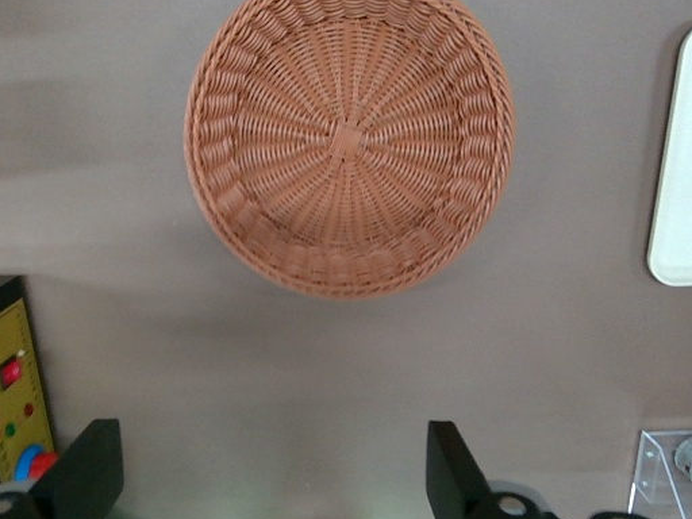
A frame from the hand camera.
- Along the gripper's axis, how far is the basket at pixel (350,130) ahead of the jaws? (Unit: cm)
- 36.8 cm
- To center the basket at pixel (350,130) on the gripper's axis, what sideways and vertical motion is required? (Unit: cm)
- Right by 4.7 cm and up by 12.0 cm
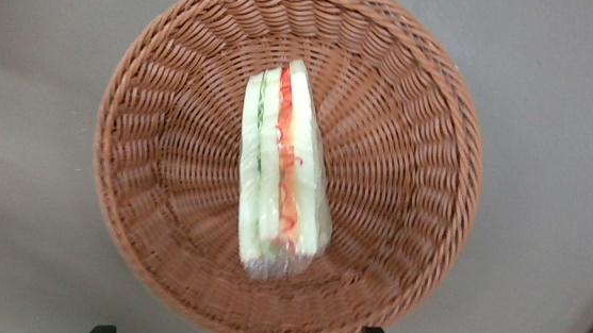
- Along the gripper's axis, how far is the sandwich at pixel (285,168) ahead of the jaws? (Unit: cm)
- 11.1 cm
- To center the basket at pixel (165,78) on the gripper's axis, what sideways and vertical motion is required? (Unit: cm)
- Left by 7.2 cm and up by 12.0 cm
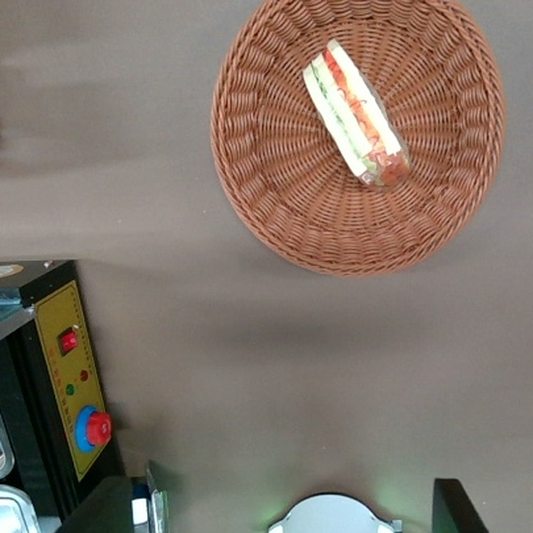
- Along the gripper's axis, how far is the sandwich at pixel (354,112) ahead of the jaws? (Unit: cm)
- 33.5 cm
- To center the sandwich at pixel (354,112) on the gripper's axis, what sideways and vertical motion is required? (Unit: cm)
- Right by 4.1 cm and up by 19.1 cm
